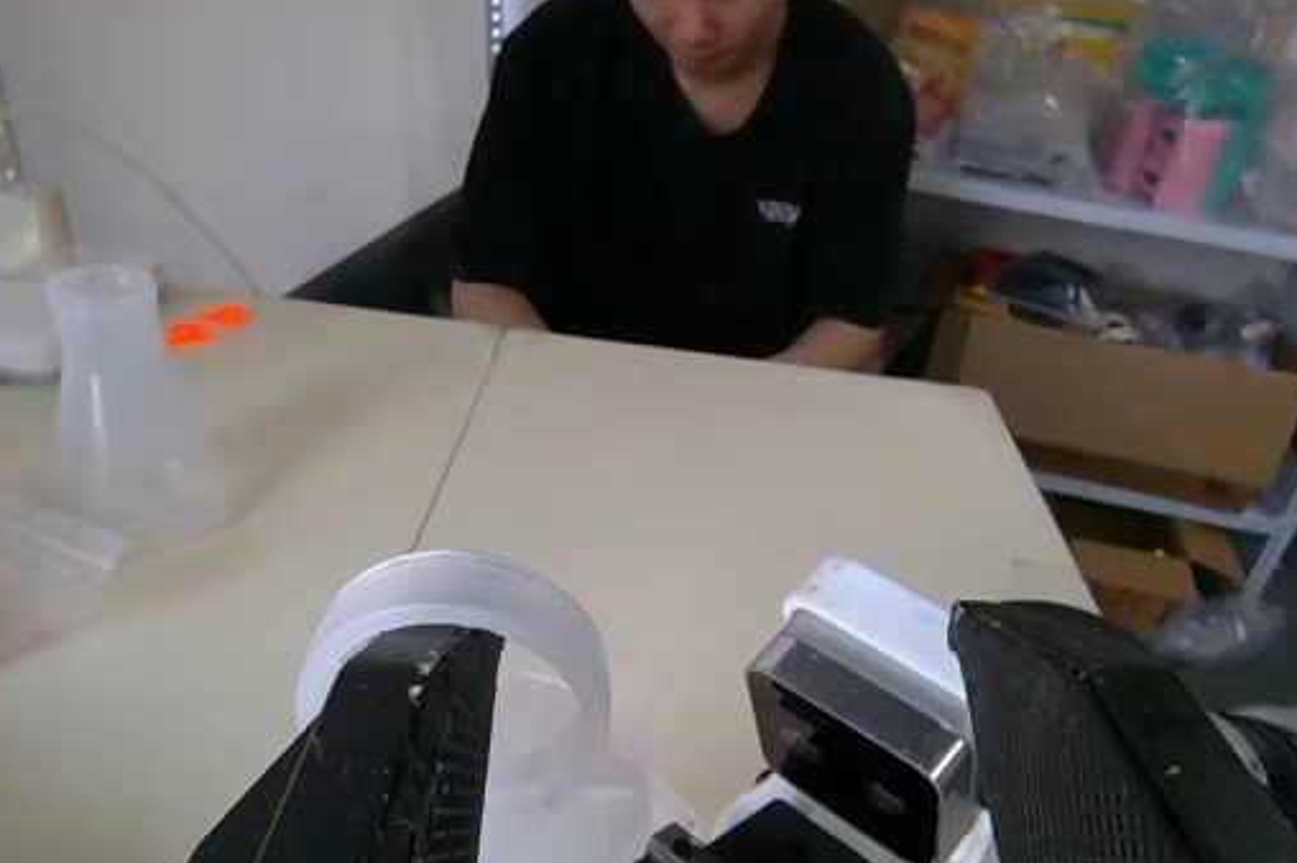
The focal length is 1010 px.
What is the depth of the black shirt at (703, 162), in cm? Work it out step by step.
Real size ≈ 44.8 cm
Edges: (479, 138), (906, 185)
Apparent size = √((906 − 479)² + (185 − 138)²) = 430 px
Distance from the camera = focal length × real size ÷ apparent size = 1010 × 44.8 ÷ 430 = 105.2 cm
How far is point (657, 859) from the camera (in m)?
0.210
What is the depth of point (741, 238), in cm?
105.9
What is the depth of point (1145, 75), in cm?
157.1
